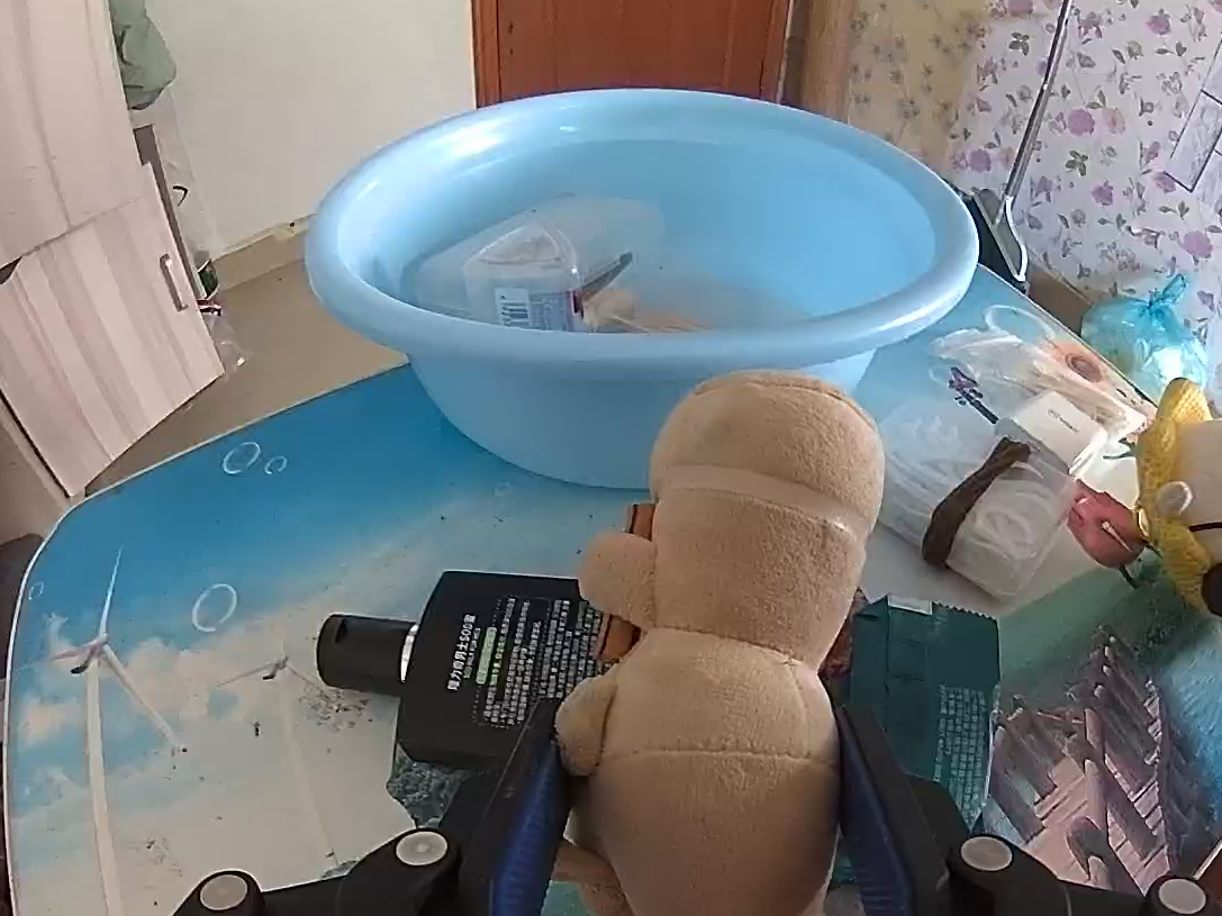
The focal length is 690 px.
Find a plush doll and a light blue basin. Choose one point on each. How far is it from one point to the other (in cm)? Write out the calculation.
Plush doll: at (704, 747), depth ≈ 9.7 cm
Light blue basin: at (804, 209), depth ≈ 30.8 cm
Gap across the image ≈ 19.8 cm
Depth gap = 30.8 - 9.7 = 21.1 cm
Straight-line distance = √(gap across the image² + depth gap²) = √(19.8² + 21.1²) = 28.9 cm
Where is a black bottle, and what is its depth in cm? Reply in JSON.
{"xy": [491, 646], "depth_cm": 18.3}
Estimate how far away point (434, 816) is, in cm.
17.4
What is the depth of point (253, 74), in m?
0.952
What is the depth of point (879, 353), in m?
0.324
